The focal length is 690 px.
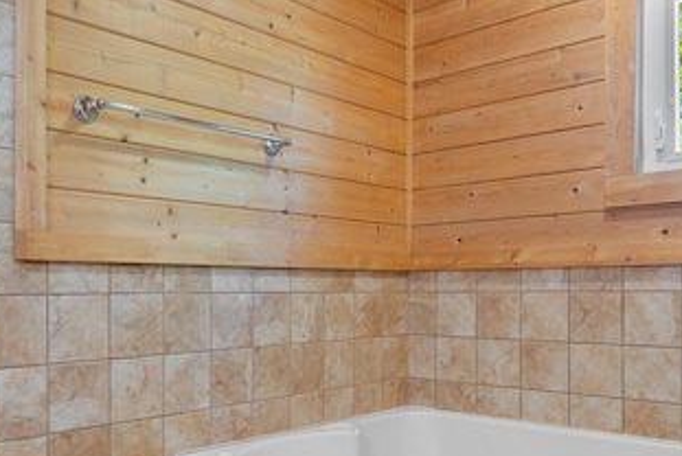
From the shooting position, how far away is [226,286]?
2039 millimetres

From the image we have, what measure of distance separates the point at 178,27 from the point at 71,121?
481 mm

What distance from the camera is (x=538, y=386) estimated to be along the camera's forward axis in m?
2.41

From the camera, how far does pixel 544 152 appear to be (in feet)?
8.12

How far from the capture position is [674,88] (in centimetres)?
228

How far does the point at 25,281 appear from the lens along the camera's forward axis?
1.54 meters

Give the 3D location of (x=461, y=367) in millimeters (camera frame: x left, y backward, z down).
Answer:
(-454, -2622, 537)

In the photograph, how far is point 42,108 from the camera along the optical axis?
1.61 meters

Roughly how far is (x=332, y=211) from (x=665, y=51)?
1.17 metres

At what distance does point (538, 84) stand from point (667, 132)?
459mm

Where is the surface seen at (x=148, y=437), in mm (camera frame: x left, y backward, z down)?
(516, -1748, 559)

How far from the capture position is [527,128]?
253 centimetres

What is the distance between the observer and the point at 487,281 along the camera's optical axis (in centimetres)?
259

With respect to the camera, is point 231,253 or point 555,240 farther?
point 555,240

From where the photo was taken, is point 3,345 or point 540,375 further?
point 540,375

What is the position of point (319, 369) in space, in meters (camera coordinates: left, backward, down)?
(0.08, -2.33, 0.49)

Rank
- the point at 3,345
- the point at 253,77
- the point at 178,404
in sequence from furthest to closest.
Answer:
the point at 253,77 → the point at 178,404 → the point at 3,345

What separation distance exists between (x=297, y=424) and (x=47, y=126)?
1216 millimetres

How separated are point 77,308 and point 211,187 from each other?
0.57 metres

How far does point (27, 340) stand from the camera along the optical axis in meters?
1.52

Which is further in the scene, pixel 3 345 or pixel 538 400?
pixel 538 400

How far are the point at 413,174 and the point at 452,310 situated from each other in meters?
0.58

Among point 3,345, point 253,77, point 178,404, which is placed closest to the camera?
point 3,345
